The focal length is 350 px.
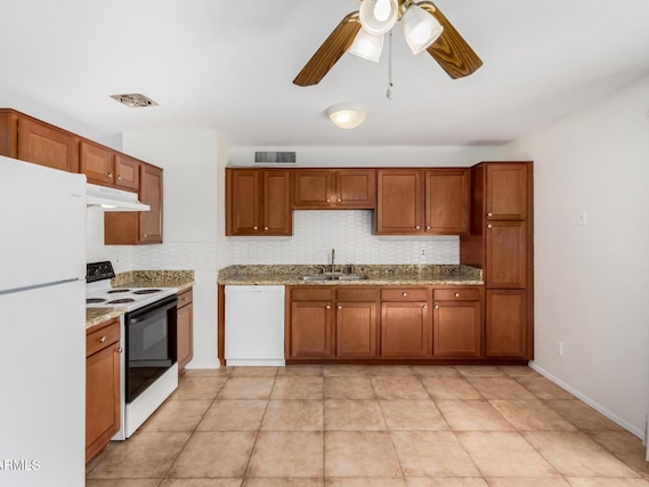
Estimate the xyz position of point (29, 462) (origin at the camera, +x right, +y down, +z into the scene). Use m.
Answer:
(-1.09, 0.81, 1.29)

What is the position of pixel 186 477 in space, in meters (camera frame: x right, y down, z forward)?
(-0.80, 1.35, 2.01)

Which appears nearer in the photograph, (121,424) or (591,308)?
(121,424)

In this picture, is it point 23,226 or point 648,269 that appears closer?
point 23,226

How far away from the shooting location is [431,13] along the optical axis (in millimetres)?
1319

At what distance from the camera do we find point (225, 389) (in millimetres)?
3155

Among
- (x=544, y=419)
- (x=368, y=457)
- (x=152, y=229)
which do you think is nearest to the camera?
(x=368, y=457)

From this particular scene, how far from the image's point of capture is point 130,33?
1.84 m

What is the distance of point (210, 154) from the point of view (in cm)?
365

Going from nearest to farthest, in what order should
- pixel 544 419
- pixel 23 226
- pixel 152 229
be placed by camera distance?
1. pixel 23 226
2. pixel 544 419
3. pixel 152 229

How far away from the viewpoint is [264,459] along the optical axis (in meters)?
2.18

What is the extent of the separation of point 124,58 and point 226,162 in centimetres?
194

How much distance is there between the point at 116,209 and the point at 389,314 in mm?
2721

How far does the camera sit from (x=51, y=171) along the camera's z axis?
1.43 metres

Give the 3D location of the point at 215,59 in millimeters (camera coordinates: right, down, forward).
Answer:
(-666, -1116, 2124)

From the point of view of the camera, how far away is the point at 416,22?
1309 millimetres

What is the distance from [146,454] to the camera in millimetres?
2229

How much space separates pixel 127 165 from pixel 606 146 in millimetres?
3870

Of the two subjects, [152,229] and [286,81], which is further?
[152,229]

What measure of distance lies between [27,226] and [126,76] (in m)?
1.50

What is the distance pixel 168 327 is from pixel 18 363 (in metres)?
1.76

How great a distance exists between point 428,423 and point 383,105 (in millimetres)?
2505

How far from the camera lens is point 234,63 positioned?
216cm
